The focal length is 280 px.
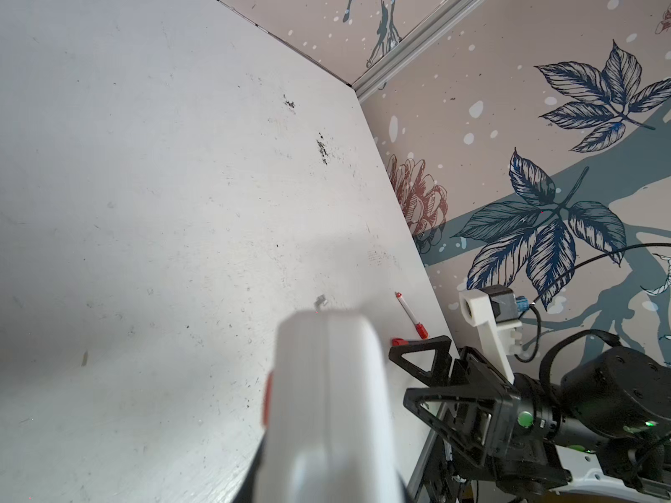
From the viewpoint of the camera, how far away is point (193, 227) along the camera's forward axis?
26.2 cm

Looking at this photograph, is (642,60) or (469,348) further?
(642,60)

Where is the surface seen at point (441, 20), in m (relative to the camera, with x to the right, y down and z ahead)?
(0.250, -0.514, 0.677)

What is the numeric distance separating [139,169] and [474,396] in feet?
1.157

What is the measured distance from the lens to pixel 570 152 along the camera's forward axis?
593 mm

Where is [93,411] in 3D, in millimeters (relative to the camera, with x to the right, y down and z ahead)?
(-151, 93, 169)

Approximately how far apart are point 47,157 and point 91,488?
0.669 ft

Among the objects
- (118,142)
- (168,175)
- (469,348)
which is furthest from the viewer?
(469,348)

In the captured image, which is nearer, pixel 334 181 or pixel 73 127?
pixel 73 127

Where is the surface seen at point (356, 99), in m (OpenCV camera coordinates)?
(0.054, -0.381, 0.755)

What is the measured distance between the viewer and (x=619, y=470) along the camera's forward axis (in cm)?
29.3

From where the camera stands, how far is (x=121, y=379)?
18.5cm

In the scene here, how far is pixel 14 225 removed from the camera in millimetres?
165

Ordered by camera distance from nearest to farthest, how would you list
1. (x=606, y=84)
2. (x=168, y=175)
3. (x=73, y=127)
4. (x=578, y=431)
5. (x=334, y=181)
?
(x=73, y=127) < (x=168, y=175) < (x=578, y=431) < (x=334, y=181) < (x=606, y=84)

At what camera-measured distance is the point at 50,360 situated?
16.1 cm

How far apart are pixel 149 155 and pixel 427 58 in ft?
2.369

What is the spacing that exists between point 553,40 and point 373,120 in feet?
1.334

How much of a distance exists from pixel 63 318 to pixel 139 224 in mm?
81

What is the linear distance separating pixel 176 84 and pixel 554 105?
2.278ft

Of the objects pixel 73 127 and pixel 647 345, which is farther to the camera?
pixel 647 345

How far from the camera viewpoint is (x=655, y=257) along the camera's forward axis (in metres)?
0.550

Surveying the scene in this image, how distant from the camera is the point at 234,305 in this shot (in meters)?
0.270

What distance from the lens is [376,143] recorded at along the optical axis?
821 mm
